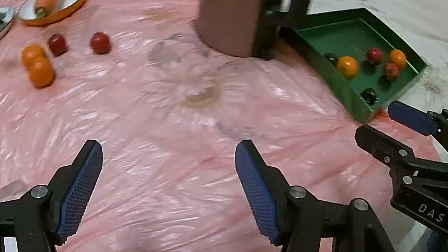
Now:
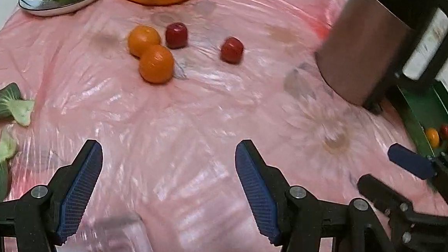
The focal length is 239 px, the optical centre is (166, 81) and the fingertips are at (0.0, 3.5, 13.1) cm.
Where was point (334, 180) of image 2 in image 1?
[195, 132]
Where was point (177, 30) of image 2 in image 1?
[55, 41]
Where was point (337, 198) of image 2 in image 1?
[200, 149]
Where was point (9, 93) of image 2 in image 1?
out of view
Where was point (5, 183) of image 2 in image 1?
out of view
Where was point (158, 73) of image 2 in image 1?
[40, 79]
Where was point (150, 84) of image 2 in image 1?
[38, 89]
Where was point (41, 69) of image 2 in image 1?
out of view
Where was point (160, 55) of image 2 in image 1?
[39, 64]
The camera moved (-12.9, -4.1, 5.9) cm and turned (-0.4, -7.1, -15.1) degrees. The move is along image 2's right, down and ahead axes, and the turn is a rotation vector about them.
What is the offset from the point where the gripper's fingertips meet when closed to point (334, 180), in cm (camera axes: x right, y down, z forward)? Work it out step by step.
In image 1: (195, 132)
Lens distortion: too large to triangulate
Depth by eye: about 18.9 cm
Right of the camera: about 17.5 cm
Down from the camera: about 10.3 cm
From the fingertips = (right, down, depth) - fingertips = (17.5, 10.3, 18.9) - (0.0, 3.5, 13.1) = (17.5, 6.8, 5.8) cm
Between the fingers? no
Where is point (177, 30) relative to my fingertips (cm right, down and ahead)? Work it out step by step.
In image 1: (55, 41)
Lens distortion: too large to triangulate
Depth by eye: about 31.6 cm
Right of the camera = (x - centre x) * depth / focal length = (177 - 166) * 31.6 / 239 = 1.5 cm
Down from the camera = (y - centre y) * depth / focal length = (30 - 81) * 31.6 / 239 = -6.7 cm
From the fingertips = (right, down, depth) - fingertips = (1.5, -6.7, 31.6) - (0.0, 3.5, 13.1) = (1.5, -10.2, 18.5) cm
Between the fingers? no
